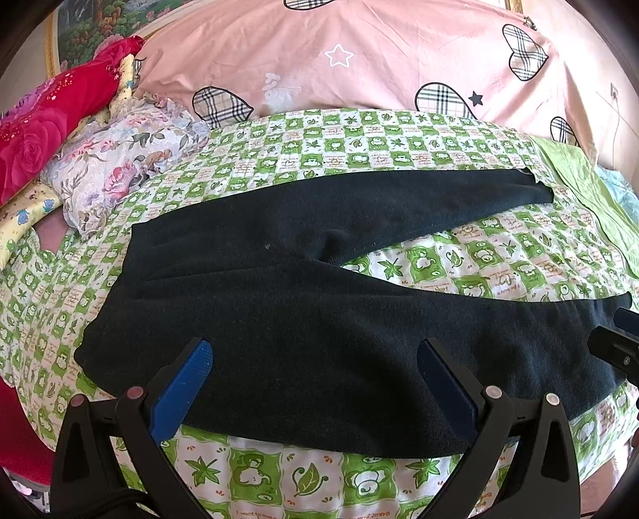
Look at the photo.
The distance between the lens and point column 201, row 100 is 0.47 metres.
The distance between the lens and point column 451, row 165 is 0.37 metres.
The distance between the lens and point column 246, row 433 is 0.14 metres.
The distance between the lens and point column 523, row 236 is 0.23 metres.
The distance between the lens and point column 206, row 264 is 0.25 metres.
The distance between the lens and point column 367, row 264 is 0.24 metres.
